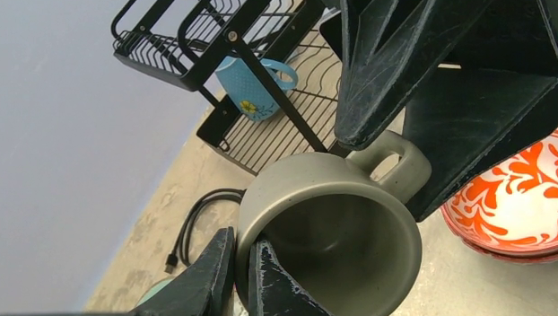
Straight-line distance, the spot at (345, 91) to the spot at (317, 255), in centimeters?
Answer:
7.4 centimeters
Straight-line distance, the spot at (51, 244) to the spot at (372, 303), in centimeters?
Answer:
65.8 centimeters
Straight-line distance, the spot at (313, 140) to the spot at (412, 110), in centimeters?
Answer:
24.4 centimeters
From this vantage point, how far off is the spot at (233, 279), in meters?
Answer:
0.094 meters
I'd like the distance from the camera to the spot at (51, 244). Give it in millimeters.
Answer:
640 millimeters
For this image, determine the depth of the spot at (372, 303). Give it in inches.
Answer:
5.8 inches
